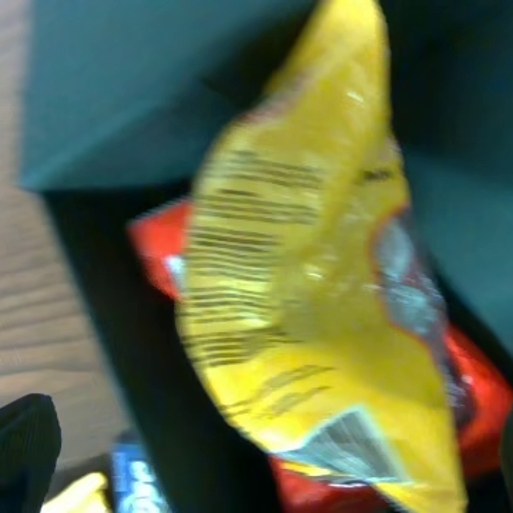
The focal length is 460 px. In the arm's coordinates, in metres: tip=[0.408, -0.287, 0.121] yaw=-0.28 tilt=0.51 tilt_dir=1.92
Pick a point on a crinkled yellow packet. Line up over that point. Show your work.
Crinkled yellow packet: pixel (301, 285)
Spot straight below the gripper: (289, 400)
Error right in the image ≈ -0.002 m
Error up in the image ≈ 0.024 m
Image right, in the arm's axes = (cos(yaw), sin(yaw)) = (cos(-0.28), sin(-0.28)) = (0.961, -0.276)
Image up, in the arm's axes = (-sin(yaw), cos(yaw)) = (0.276, 0.961)
Move = error right * image right + error up * image up = -0.002 * (0.961, -0.276) + 0.024 * (0.276, 0.961) = (0.005, 0.024) m
Target = tip + move = (0.408, -0.287) + (0.005, 0.024) = (0.413, -0.263) m
Length of the move = sqrt(0.005^2 + 0.024^2) = 0.025 m
Lined up already (within 0.02 m)? 0.025 >= 0.02, so no
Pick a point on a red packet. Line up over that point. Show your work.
Red packet: pixel (479, 392)
Spot straight below the gripper: (289, 400)
Error right in the image ≈ 0.050 m
Error up in the image ≈ -0.018 m
Image right, in the arm's axes = (cos(yaw), sin(yaw)) = (cos(-0.28), sin(-0.28)) = (0.961, -0.276)
Image up, in the arm's axes = (-sin(yaw), cos(yaw)) = (0.276, 0.961)
Move = error right * image right + error up * image up = 0.050 * (0.961, -0.276) + (-0.018) * (0.276, 0.961) = (0.043, -0.031) m
Target = tip + move = (0.408, -0.287) + (0.043, -0.031) = (0.451, -0.318) m
Length of the move = sqrt(0.043^2 + (-0.031)^2) = 0.053 m
Lined up already (within 0.02 m)? 0.053 >= 0.02, so no
